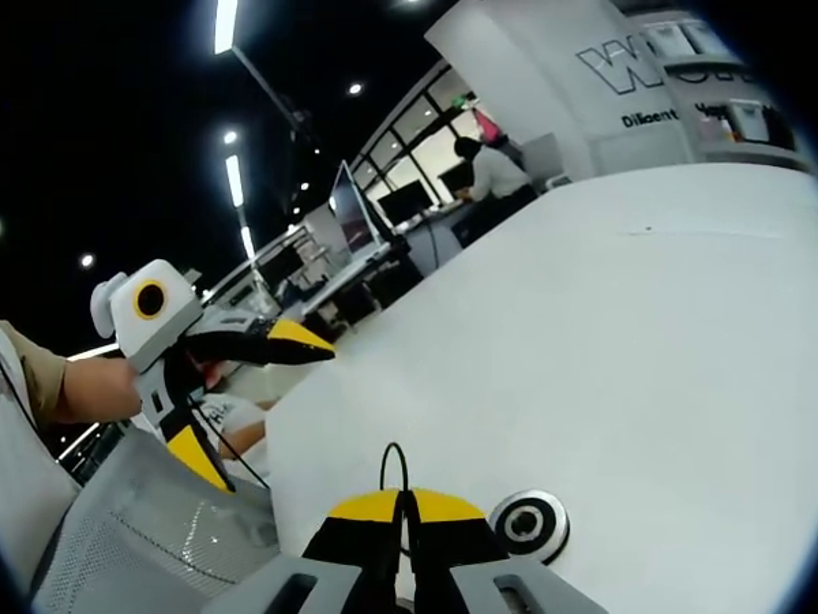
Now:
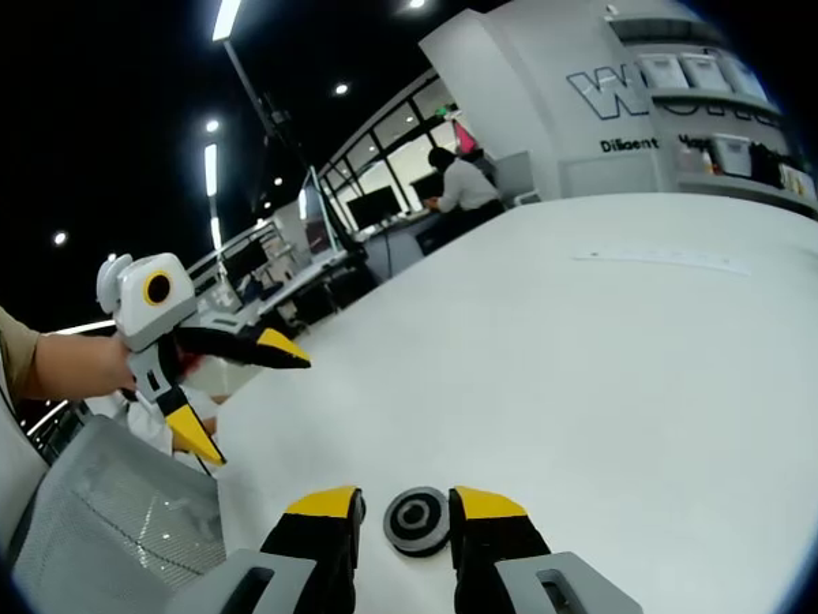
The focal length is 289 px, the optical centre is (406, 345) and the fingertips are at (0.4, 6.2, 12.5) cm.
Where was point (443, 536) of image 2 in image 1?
[559, 543]
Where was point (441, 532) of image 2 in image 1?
[558, 540]
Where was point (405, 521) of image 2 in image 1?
[514, 533]
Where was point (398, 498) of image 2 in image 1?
[505, 505]
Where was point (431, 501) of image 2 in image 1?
[544, 506]
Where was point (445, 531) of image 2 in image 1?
[561, 538]
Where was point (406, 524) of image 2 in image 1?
[516, 536]
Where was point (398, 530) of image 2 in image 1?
[507, 543]
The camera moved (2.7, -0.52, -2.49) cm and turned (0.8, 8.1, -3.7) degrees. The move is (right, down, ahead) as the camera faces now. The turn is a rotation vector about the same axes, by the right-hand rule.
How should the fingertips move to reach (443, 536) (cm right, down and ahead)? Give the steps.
In image 1: (559, 543)
Lens distortion: too large to triangulate
Depth ≈ 13.1 cm
Right of the camera ≈ 2.0 cm
Down from the camera ≈ 10.3 cm
Offset = (right, down, depth) - fingertips = (2.0, 10.3, 13.1) - (0.4, 6.2, 12.5) = (1.6, 4.1, 0.6) cm
Between the fingers? no
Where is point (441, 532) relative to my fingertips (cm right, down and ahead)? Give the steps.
In image 1: (558, 540)
Lens distortion: too large to triangulate
Depth ≈ 13.1 cm
Right of the camera ≈ 1.9 cm
Down from the camera ≈ 10.0 cm
Offset = (right, down, depth) - fingertips = (1.9, 10.0, 13.1) - (0.4, 6.2, 12.5) = (1.5, 3.8, 0.6) cm
Between the fingers? no
